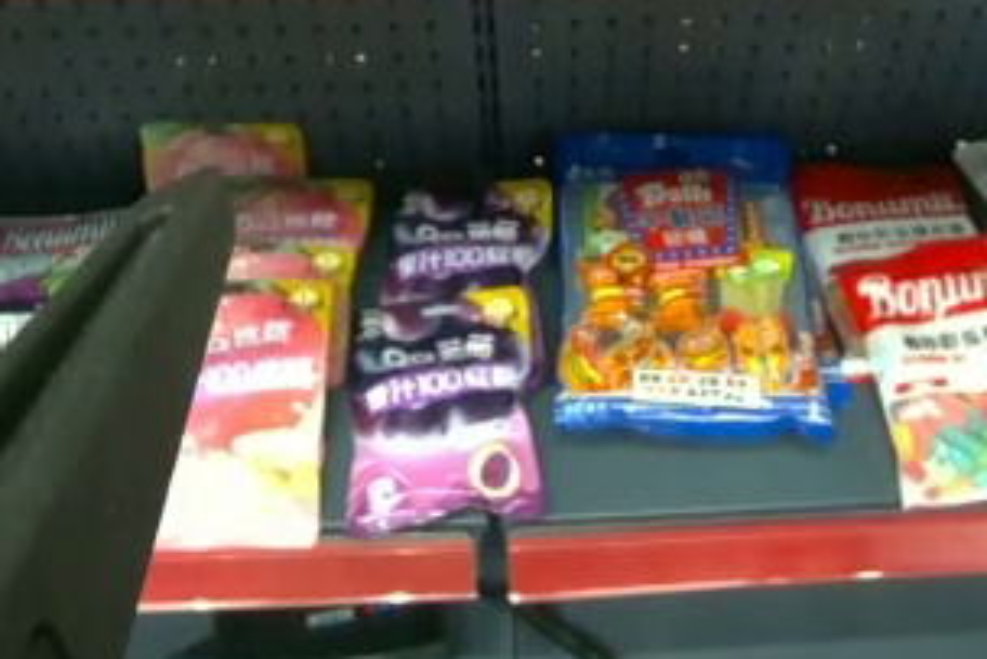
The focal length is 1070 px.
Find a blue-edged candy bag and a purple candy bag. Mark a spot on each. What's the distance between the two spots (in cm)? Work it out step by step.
Blue-edged candy bag: at (689, 342), depth ≈ 63.3 cm
Purple candy bag: at (446, 439), depth ≈ 60.5 cm
Offset across the image ≈ 15.1 cm
Depth offset = 63.3 - 60.5 = 2.8 cm
Straight-line distance = sqrt(offset across the image^2 + depth offset^2) = sqrt(15.1^2 + 2.8^2) = 15.4 cm
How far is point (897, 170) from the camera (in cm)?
76.2
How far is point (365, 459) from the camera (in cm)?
59.9
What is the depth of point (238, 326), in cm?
63.4
